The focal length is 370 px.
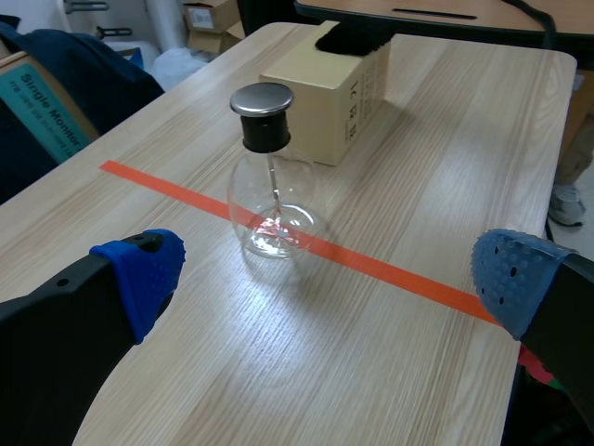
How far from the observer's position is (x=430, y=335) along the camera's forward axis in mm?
300

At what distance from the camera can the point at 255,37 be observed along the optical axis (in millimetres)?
737

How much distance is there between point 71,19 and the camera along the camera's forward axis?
6.077 feet

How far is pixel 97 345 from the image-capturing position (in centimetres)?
7.9

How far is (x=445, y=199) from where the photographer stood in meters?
0.400

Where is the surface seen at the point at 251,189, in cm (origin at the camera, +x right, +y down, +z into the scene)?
(-4.3, -3.6, 32.0)

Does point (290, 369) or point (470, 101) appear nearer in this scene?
point (290, 369)

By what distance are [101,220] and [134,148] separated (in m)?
0.141

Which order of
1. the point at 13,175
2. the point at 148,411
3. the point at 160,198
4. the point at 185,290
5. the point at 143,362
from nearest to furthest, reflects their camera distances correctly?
1. the point at 148,411
2. the point at 143,362
3. the point at 185,290
4. the point at 160,198
5. the point at 13,175

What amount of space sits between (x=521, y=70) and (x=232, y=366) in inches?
23.71

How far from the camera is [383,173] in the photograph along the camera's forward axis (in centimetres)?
43.8

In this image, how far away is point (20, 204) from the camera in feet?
1.519

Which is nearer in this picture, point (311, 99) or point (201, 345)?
point (201, 345)

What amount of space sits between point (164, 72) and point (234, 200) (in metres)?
2.169

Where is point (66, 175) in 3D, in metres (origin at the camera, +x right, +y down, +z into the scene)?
(-0.320, -0.076, 0.494)

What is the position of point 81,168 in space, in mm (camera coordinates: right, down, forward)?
(-303, -86, 501)

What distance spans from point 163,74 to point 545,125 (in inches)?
85.18

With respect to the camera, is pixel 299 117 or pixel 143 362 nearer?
pixel 143 362

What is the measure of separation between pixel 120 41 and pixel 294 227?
2627mm

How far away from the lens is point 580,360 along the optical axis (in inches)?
3.01

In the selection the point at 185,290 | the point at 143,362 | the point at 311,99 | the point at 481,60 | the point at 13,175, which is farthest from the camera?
the point at 481,60

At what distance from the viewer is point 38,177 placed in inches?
20.48

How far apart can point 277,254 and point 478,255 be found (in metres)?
0.265
